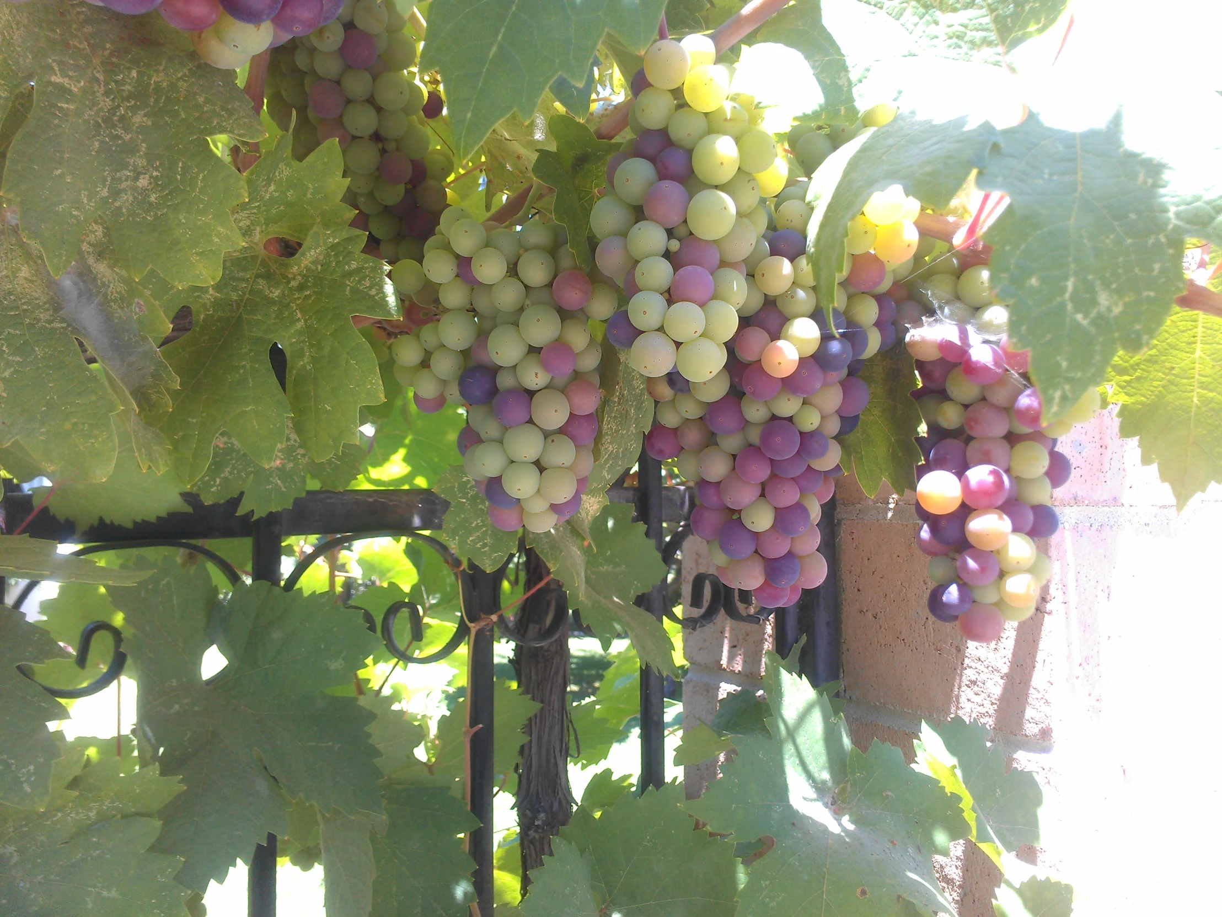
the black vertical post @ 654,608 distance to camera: 621 millimetres.
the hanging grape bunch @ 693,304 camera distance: 377 millimetres.
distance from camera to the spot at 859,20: 392 millimetres.
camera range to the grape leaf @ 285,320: 415 millimetres.
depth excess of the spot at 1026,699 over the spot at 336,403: 170 millimetres.
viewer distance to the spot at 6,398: 362 millimetres.
